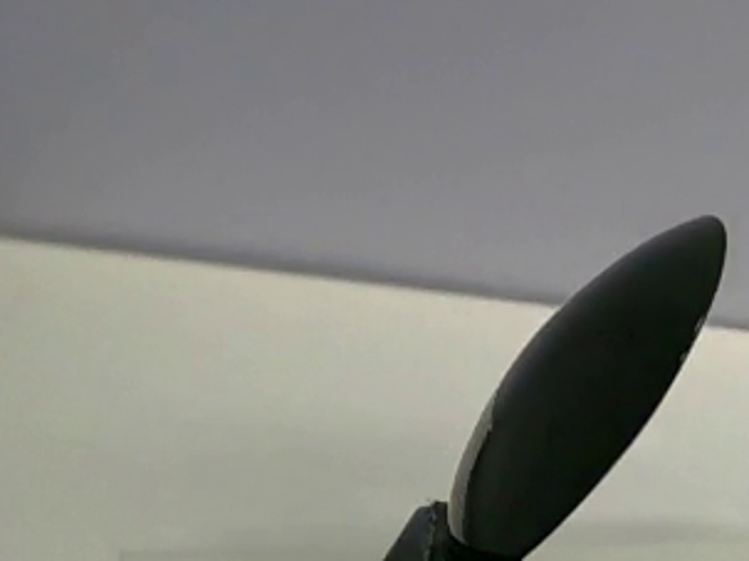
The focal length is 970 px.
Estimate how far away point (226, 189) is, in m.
0.357
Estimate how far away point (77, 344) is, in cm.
35.1
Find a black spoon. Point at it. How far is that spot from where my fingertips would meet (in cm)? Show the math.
Where the fingertips would meet: at (462, 531), depth: about 14.9 cm
Black spoon: at (589, 379), depth: about 10.6 cm
Ahead = object depth - fingertip depth = 10.6 - 14.9 = -4.3 cm
Right of the fingertips: about 1.6 cm
Down from the fingertips: about -2.2 cm
Total distance = sqrt(ahead^2 + right^2 + down^2) = sqrt((-4.3)^2 + 1.6^2 + (-2.2)^2) = 5.1 cm
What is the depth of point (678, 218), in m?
0.385
